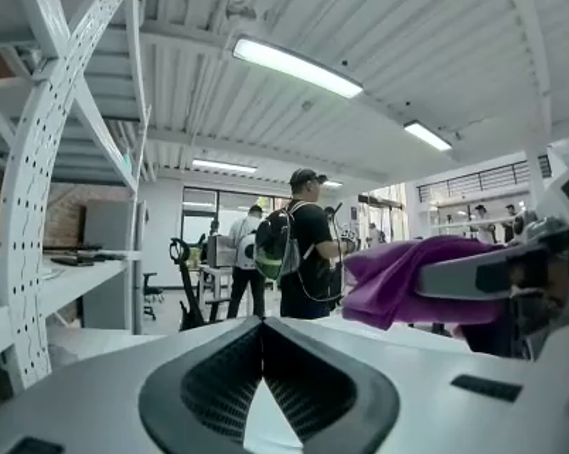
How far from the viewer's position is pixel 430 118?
266.6 centimetres

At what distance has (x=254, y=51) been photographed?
1262mm

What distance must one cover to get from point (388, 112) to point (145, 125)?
278.0 cm

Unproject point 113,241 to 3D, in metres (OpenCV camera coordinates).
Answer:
(-1.557, 0.148, 1.606)

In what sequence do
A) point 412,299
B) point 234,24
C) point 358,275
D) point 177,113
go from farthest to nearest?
point 177,113
point 234,24
point 358,275
point 412,299

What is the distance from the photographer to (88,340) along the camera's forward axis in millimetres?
745

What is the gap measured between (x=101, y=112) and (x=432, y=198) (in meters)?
5.556

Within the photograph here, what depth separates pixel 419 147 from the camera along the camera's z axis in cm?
358.8

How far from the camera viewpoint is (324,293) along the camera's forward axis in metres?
1.309

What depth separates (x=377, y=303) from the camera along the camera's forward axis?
160 millimetres

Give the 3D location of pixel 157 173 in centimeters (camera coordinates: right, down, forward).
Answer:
(-275.9, -117.6, 409.6)

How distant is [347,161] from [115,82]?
4317mm

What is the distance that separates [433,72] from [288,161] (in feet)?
9.033

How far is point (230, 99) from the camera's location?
2.407 m

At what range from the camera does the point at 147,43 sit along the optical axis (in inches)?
45.28

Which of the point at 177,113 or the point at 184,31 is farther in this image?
the point at 177,113

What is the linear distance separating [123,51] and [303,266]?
1.385 meters

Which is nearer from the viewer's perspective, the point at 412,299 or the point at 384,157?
the point at 412,299

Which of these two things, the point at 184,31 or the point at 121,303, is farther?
the point at 121,303

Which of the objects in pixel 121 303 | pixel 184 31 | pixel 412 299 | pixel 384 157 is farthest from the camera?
pixel 384 157

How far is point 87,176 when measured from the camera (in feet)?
2.596

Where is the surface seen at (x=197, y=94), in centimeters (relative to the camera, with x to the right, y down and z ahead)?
(-103.4, -163.2, 219.7)

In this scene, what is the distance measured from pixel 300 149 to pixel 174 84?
8.079ft
